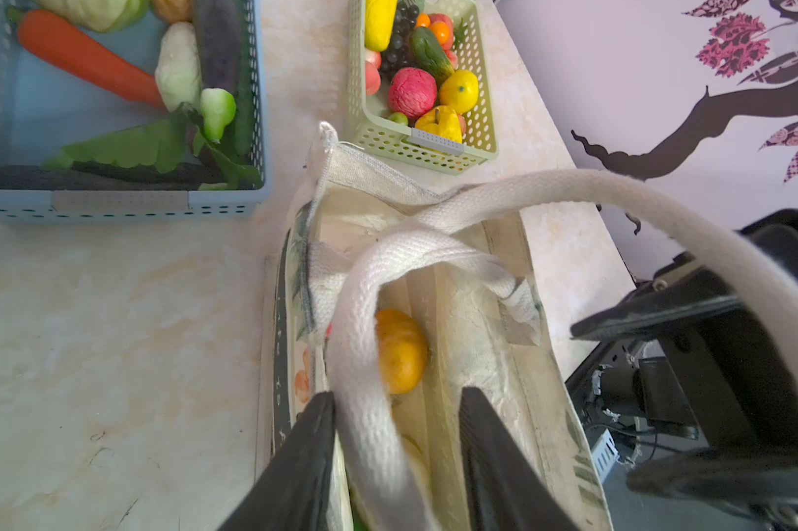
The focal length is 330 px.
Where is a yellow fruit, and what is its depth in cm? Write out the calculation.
Location: (460, 88)
Edges: (445, 81), (477, 100)
Size in the image = √((477 − 445)² + (100 − 81)²) = 37 px
Physical size ≈ 5.0 cm
Depth = focal length × physical size / size in the image = 330 × 5.0 / 37 = 44.6 cm
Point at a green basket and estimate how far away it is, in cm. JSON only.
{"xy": [387, 139], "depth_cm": 42.4}
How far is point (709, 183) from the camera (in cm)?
59.7
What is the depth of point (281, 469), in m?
0.067
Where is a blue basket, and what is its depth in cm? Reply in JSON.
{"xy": [4, 108], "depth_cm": 27.9}
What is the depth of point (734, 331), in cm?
13.8
